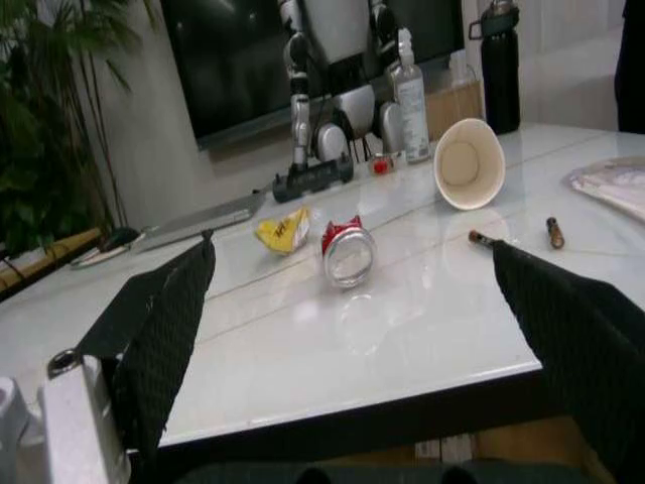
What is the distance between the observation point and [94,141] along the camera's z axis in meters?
2.613

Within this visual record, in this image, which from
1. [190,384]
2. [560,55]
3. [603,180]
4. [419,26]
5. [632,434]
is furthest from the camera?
[419,26]

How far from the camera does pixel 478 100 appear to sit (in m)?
2.120

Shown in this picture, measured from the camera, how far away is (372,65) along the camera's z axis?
112.0 cm

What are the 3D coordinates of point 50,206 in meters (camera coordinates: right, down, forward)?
(-1.845, -0.184, 2.198)

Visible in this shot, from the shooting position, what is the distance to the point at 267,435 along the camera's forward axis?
0.825 feet

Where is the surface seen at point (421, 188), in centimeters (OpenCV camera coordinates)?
(18.8, -7.5, 59.8)

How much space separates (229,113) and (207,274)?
8.250 feet

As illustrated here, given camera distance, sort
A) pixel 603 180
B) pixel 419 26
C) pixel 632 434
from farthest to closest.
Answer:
pixel 419 26
pixel 603 180
pixel 632 434

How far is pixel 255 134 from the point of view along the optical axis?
2561 mm

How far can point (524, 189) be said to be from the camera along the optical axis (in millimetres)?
463

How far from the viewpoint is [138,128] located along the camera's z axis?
2.610 m

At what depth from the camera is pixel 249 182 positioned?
8.692 ft

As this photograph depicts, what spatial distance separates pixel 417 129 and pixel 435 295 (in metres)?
0.506

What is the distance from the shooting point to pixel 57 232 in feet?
7.285

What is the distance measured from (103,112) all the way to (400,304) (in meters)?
3.034

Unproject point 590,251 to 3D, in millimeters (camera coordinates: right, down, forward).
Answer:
(254, 7, 302)

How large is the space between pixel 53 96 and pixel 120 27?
59.4 cm

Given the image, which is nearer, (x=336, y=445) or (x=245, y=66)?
(x=336, y=445)

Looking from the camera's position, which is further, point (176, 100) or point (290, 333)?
point (176, 100)

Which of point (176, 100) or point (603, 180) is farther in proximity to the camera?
point (176, 100)

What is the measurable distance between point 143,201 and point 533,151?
9.425 feet

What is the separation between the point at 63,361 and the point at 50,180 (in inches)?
112.90
